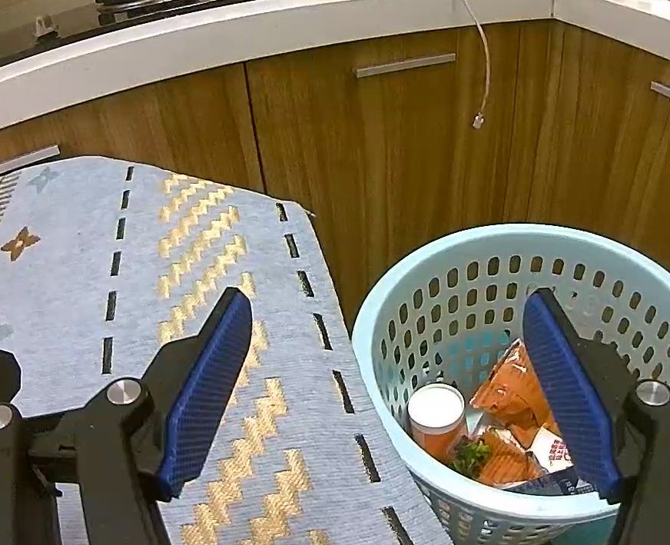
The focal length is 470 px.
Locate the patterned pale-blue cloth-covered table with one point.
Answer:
(208, 297)

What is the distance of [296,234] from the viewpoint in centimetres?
33.2

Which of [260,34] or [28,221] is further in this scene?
[260,34]

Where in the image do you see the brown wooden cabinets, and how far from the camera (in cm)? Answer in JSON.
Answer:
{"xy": [408, 151], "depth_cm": 62.9}

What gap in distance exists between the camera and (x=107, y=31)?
452 mm

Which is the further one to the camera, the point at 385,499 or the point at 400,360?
the point at 400,360

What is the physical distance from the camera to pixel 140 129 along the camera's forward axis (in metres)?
0.476

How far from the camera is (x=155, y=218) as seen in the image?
338 mm

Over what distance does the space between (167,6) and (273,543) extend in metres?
0.611

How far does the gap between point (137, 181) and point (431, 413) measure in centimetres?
32.9

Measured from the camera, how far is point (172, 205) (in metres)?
0.348

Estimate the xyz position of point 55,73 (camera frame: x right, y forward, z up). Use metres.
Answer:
(-0.290, 0.388, 0.182)

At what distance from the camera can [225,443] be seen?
20.6 cm

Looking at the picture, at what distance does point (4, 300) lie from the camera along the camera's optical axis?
28.7cm

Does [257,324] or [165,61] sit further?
[165,61]

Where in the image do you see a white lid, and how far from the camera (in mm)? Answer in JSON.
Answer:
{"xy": [435, 408], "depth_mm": 422}

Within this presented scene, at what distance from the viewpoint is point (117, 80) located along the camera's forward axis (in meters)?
0.420

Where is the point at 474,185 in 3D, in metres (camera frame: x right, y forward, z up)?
(0.220, 0.717, 0.134)

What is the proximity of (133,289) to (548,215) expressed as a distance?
2.265 ft

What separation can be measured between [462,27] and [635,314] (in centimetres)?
41.3
